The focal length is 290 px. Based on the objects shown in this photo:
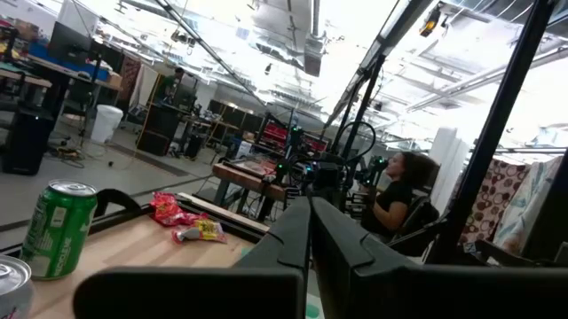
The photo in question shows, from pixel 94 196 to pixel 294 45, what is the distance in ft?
17.127

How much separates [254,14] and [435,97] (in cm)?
321.0

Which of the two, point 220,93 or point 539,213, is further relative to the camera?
point 220,93

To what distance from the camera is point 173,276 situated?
0.117ft

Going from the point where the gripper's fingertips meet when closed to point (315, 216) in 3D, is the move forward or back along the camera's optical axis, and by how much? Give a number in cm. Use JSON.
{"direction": "back", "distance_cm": 1.9}

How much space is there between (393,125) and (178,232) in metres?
5.131

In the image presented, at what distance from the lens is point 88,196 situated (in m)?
0.379

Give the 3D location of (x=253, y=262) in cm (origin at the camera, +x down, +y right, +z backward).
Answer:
(2.1, -0.7, -6.1)

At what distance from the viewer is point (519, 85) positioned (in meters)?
0.673

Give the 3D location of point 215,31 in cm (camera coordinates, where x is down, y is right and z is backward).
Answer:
(-250.9, -135.4, -549.3)

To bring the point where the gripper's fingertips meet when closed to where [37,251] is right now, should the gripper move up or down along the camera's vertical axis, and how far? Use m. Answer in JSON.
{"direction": "down", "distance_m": 0.094}

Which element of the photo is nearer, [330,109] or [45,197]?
[45,197]

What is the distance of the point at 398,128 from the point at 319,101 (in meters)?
1.537

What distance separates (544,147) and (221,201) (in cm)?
435.3

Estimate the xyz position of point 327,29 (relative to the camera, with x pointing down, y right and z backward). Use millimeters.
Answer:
(-1982, 629, -4284)

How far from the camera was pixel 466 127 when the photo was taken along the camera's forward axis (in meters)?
4.354

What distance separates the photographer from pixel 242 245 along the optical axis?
722 mm

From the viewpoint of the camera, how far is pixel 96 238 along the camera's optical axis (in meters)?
0.509

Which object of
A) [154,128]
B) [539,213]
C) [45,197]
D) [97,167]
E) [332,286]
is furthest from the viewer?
[154,128]

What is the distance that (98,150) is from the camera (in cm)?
452.0

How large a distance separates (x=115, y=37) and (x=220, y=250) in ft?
19.965

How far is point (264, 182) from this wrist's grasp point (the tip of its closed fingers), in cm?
174.3

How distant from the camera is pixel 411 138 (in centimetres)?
511.7

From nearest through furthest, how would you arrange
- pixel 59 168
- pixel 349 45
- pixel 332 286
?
pixel 332 286 → pixel 59 168 → pixel 349 45

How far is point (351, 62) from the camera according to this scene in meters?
5.028

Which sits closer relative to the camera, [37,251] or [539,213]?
[37,251]

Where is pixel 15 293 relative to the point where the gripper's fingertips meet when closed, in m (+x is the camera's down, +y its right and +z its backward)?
(0.071, -0.195, -0.086)
